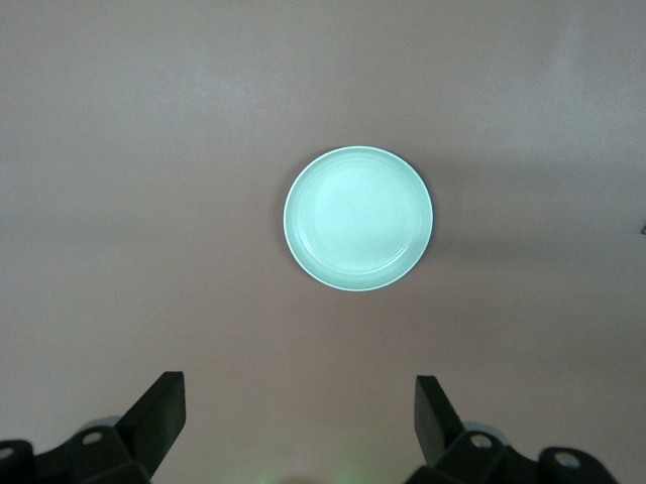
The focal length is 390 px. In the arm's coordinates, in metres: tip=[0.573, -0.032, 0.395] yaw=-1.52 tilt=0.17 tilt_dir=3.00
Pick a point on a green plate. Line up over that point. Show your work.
Green plate: at (357, 221)
Where the gripper would land: (328, 218)
Offset right in the picture ≈ 0.042 m
Offset up in the picture ≈ -0.004 m
Picture right, in the arm's axes = (cos(yaw), sin(yaw)) = (cos(-1.52), sin(-1.52)) = (0.051, -0.999)
Picture up, in the arm's axes = (-sin(yaw), cos(yaw)) = (0.999, 0.051)
Move = offset right × picture right + offset up × picture up = 0.042 × (0.051, -0.999) + (-0.004) × (0.999, 0.051) = (-0.002, -0.042) m
Goal = tip + move = (0.573, -0.032) + (-0.002, -0.042) = (0.571, -0.074) m
Length of the move = √((-0.002)² + (-0.042)²) = 0.042 m
Lined up before the move (within 0.02 m)? 0.042 ≥ 0.02, so no
